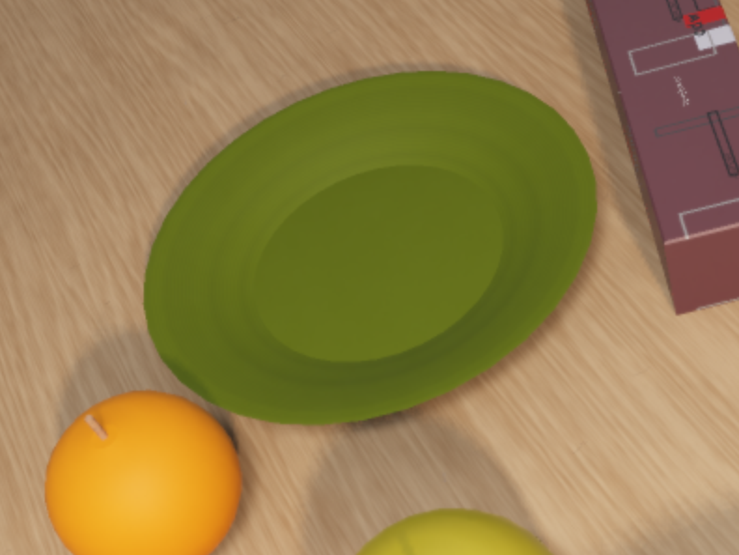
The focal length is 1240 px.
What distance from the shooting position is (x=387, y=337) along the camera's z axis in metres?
0.453

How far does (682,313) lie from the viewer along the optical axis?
422mm

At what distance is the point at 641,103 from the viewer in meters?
0.443

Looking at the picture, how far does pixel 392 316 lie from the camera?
1.504ft

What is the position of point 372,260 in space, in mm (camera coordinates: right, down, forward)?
(1, -6, 481)

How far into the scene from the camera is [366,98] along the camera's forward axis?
1.722 ft

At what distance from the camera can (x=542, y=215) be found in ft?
1.505

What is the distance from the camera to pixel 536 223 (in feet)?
1.504

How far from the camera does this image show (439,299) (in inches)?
17.99

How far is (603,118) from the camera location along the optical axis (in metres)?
0.500
